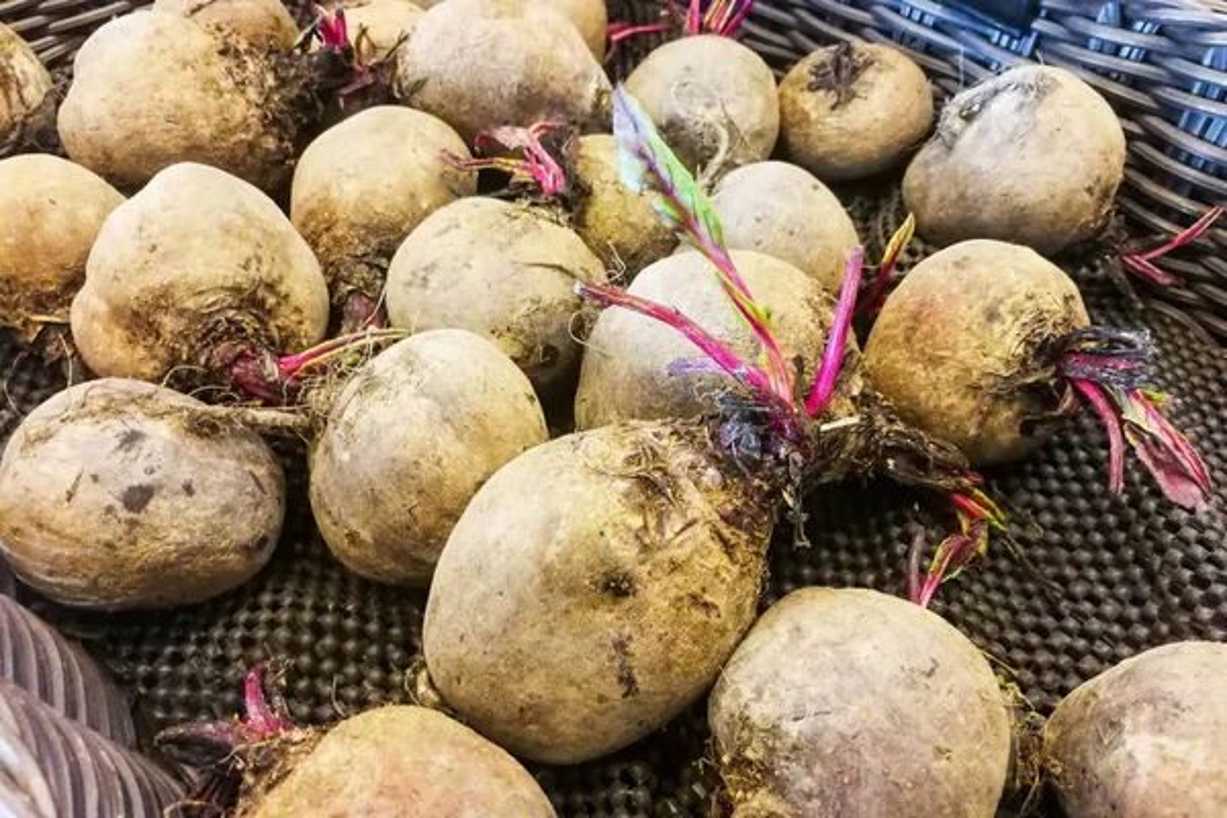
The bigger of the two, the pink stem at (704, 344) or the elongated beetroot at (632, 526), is the elongated beetroot.
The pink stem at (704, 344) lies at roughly 33.5cm from the camera.
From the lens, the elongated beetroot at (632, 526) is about 32.1cm away.
